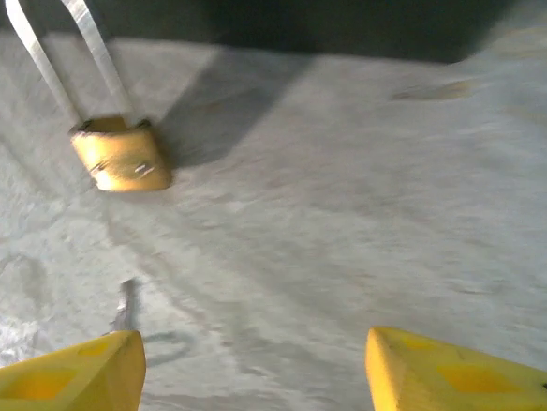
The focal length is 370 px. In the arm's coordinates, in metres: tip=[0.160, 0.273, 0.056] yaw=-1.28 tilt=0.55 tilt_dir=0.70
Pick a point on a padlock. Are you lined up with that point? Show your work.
Padlock: pixel (120, 151)
Going straight down, the gripper lands at: (281, 311)
Error right in the image ≈ -0.050 m
Error up in the image ≈ 0.056 m
Image right, in the arm's axes = (cos(yaw), sin(yaw)) = (cos(-1.28), sin(-1.28)) = (0.287, -0.958)
Image up, in the arm's axes = (-sin(yaw), cos(yaw)) = (0.958, 0.287)
Move = error right × image right + error up × image up = -0.050 × (0.287, -0.958) + 0.056 × (0.958, 0.287) = (0.039, 0.064) m
Goal = tip + move = (0.160, 0.273) + (0.039, 0.064) = (0.199, 0.337) m
Distance to move = √(0.039² + 0.064²) = 0.075 m
Lined up (within 0.02 m)? 0.075 ≥ 0.02, so no
